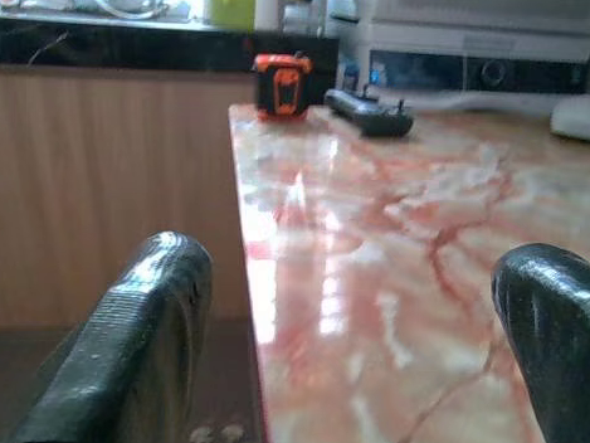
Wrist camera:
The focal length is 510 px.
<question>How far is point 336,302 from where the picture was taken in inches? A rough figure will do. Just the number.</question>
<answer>13</answer>
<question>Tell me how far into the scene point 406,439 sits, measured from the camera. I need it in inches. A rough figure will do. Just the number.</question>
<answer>9</answer>
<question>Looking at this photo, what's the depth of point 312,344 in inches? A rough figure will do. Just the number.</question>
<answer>12</answer>
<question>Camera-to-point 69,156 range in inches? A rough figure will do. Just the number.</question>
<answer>47</answer>
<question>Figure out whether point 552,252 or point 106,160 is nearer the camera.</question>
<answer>point 552,252</answer>
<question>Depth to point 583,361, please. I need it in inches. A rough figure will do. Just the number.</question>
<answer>3</answer>
